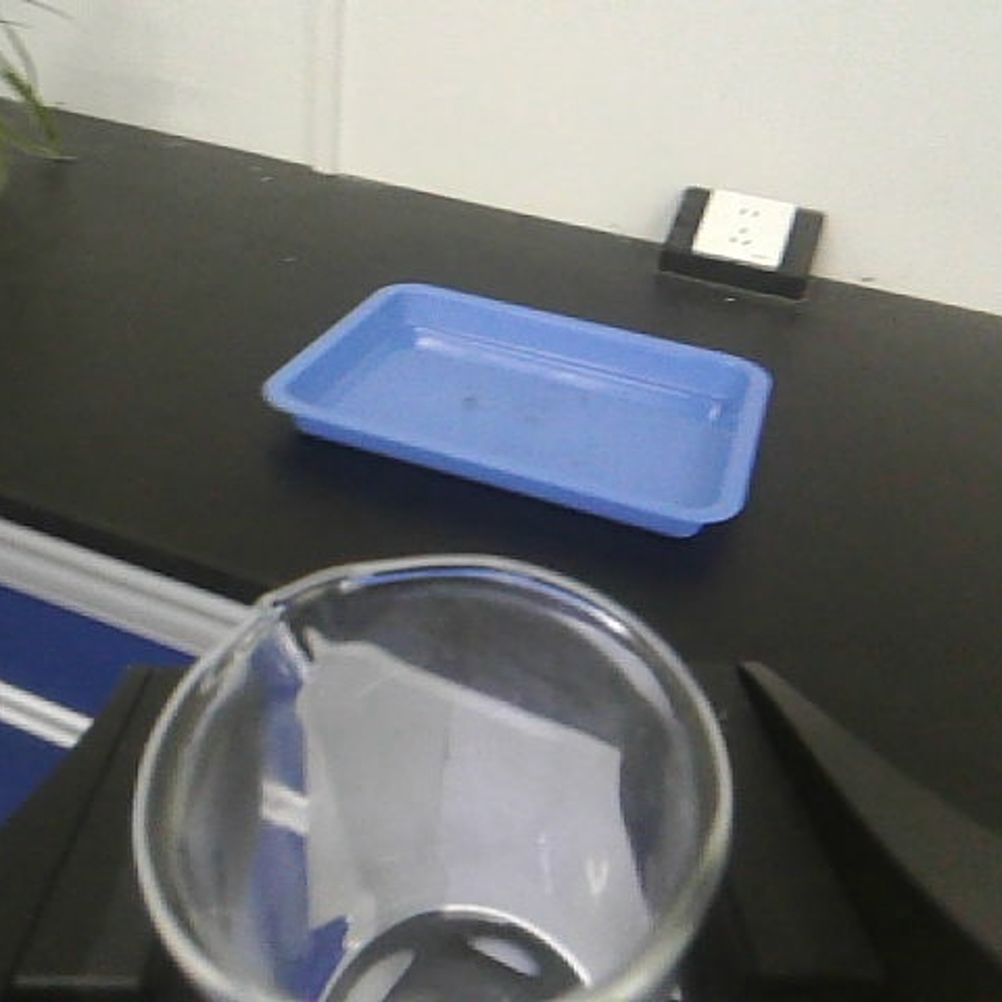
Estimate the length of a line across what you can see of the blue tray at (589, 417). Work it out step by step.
Real span: about 32.8 cm
Edges: (308, 347), (751, 458)
Span in the image = sqrt((751 - 308)^2 + (458 - 347)^2) = 457 px
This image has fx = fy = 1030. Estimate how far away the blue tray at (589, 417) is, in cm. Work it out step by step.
Depth = focal length * real span / span in the image = 1030 * 32.8 / 457 = 73.9 cm
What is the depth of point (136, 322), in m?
0.846
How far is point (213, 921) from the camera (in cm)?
8.7
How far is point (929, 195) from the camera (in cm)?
103.4
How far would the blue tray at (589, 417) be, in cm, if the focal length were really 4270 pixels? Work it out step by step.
Depth = focal length * real span / span in the image = 4270 * 32.8 / 457 = 306.5 cm
